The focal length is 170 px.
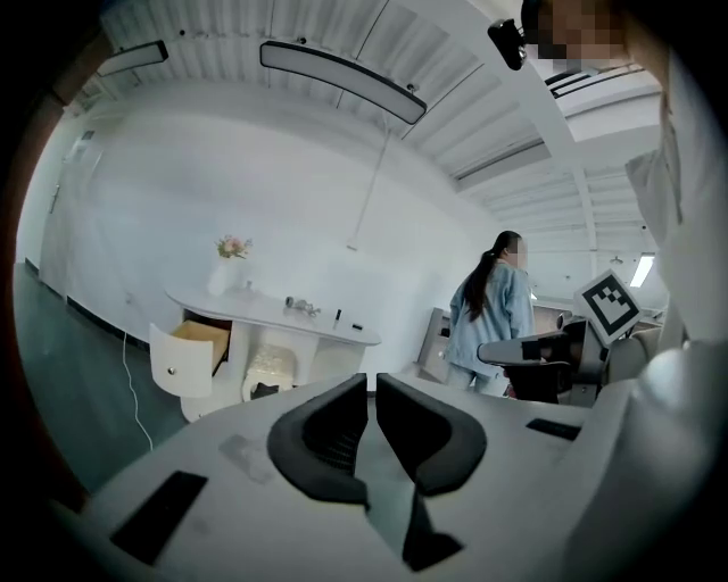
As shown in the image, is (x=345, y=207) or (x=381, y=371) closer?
(x=345, y=207)

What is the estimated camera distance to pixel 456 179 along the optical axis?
173.5cm

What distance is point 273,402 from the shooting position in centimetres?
6.5

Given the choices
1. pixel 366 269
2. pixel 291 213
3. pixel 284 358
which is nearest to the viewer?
pixel 284 358

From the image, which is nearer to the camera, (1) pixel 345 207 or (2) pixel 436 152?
(1) pixel 345 207

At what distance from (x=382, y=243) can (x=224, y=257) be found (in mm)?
1145

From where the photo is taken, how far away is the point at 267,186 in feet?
3.51

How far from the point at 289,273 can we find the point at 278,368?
66.2cm

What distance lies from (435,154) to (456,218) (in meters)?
0.77

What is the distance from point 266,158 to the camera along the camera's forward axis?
1.03 meters

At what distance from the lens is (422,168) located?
1.55m

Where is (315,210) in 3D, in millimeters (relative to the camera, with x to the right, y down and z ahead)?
(-395, -608, 1222)

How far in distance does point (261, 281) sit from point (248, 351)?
0.51 metres

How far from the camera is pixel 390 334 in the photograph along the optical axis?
1537mm

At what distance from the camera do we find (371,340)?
0.90 m

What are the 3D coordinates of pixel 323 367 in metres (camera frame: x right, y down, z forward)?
(-0.251, 0.449, 0.924)

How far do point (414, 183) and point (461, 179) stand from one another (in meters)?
0.73

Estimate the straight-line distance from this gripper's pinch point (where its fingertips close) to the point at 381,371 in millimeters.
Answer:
1593

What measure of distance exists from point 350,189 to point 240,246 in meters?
0.98

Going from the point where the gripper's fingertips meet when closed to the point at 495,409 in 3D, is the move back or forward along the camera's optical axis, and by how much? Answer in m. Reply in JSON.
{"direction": "back", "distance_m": 0.058}

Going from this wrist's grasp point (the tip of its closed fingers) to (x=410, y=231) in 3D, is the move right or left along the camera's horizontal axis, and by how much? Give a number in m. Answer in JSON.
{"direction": "right", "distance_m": 0.393}

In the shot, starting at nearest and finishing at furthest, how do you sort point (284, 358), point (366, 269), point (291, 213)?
point (284, 358), point (291, 213), point (366, 269)

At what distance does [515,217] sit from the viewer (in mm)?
1956

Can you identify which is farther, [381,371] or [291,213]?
[381,371]

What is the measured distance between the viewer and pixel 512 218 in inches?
79.38

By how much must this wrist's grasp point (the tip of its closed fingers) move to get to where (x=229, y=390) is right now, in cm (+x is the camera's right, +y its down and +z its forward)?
(-72.4, 47.0, 56.5)

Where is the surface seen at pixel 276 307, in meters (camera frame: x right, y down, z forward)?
(-0.536, 0.105, 0.952)
